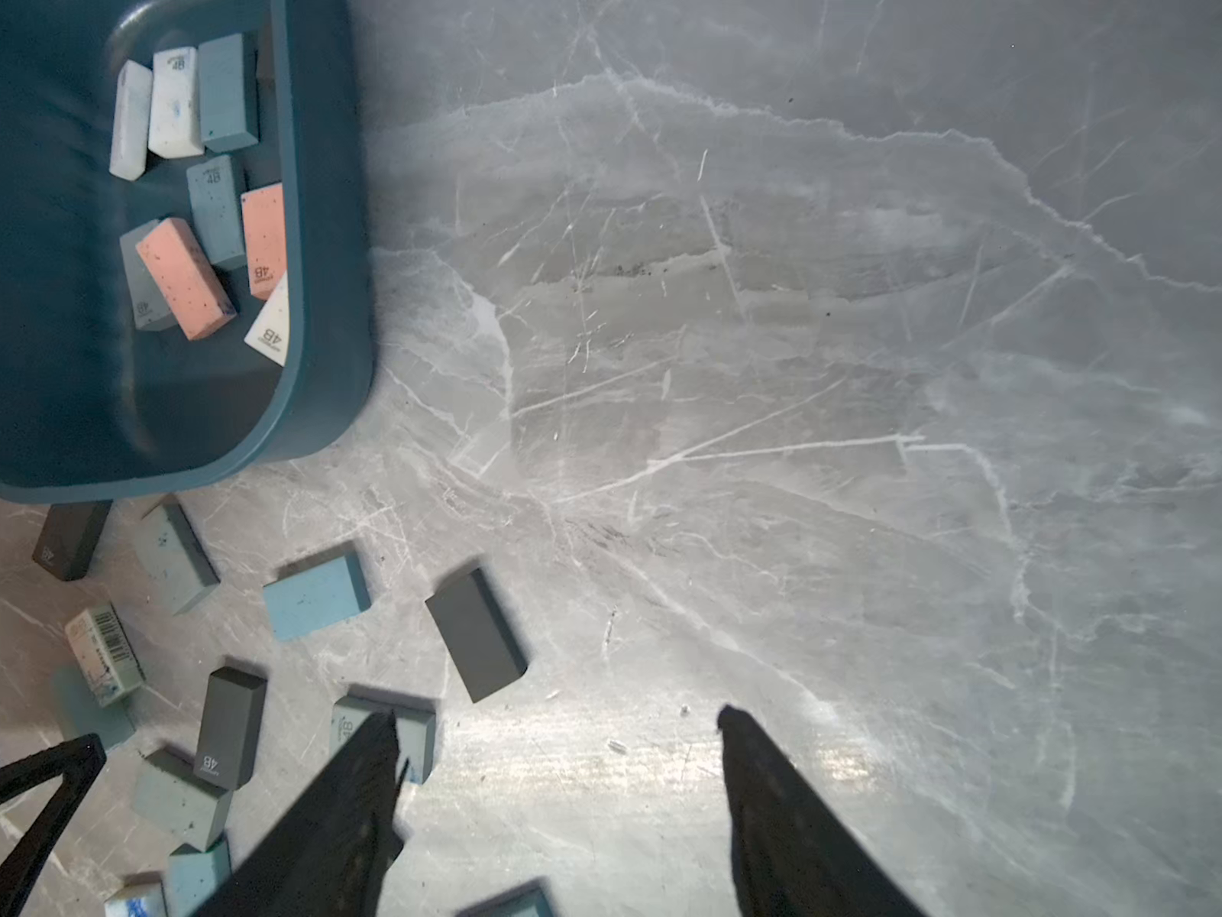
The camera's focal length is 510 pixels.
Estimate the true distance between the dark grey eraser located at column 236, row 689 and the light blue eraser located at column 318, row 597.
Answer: 5.8 cm
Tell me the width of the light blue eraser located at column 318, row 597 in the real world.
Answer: 2.5 cm
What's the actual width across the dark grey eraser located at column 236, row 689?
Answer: 2.7 cm
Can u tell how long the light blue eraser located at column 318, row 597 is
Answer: 4.7 cm
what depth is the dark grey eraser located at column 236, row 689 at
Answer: 23.3 cm
